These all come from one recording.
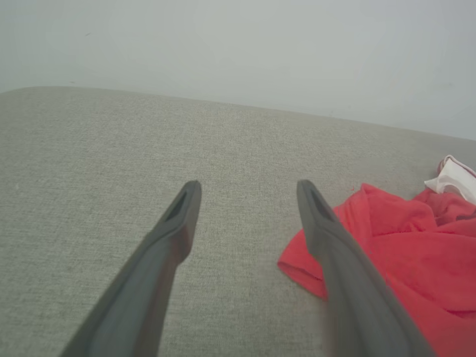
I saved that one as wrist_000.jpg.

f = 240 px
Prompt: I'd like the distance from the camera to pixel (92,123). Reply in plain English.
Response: Its depth is about 0.318 metres.

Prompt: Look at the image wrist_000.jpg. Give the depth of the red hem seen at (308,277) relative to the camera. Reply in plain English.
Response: Roughly 0.182 metres.

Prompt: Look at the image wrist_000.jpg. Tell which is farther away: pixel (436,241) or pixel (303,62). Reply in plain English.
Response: Pixel (303,62), it's more distant.

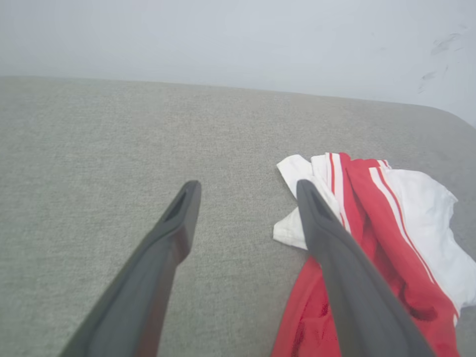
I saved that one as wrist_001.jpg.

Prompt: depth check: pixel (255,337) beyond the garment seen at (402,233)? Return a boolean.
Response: False

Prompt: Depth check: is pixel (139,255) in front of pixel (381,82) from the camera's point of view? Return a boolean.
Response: True

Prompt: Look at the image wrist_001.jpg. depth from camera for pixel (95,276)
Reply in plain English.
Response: Roughly 0.185 metres.

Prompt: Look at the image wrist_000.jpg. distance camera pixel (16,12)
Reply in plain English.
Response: 0.482 metres.

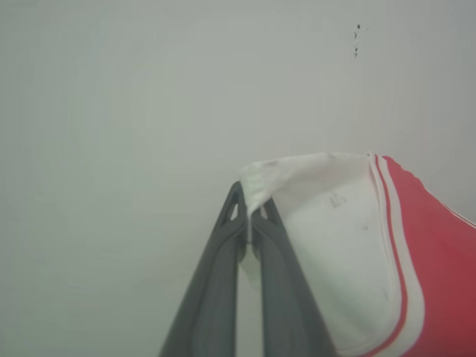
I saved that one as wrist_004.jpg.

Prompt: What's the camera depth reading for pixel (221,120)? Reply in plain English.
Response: It's 0.317 metres away.

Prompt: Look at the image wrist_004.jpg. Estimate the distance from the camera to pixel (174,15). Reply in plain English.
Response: Looks like 0.295 metres.

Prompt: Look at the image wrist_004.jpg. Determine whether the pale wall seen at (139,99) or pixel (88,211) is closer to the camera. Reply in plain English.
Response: It looks like the pale wall seen at (139,99) is nearer.

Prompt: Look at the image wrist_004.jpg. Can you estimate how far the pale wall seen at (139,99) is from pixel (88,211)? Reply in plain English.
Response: 0.180 metres

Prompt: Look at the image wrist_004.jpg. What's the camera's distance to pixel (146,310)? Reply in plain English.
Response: It's roughly 0.412 metres from the lens.

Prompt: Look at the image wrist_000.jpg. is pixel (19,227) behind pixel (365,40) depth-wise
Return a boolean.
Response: False

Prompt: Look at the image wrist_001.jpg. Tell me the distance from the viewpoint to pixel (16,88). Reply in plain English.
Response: Roughly 0.337 metres from the viewpoint.

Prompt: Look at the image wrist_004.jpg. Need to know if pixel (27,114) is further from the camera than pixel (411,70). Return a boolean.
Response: True

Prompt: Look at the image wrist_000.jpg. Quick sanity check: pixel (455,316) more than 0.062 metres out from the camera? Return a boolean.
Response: True

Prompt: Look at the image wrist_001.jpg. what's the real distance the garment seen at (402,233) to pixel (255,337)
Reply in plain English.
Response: approx 0.157 metres

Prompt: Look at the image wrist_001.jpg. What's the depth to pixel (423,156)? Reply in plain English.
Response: Roughly 0.354 metres from the viewpoint.

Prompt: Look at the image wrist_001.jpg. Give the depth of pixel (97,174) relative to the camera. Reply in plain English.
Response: 0.245 metres, roughly.

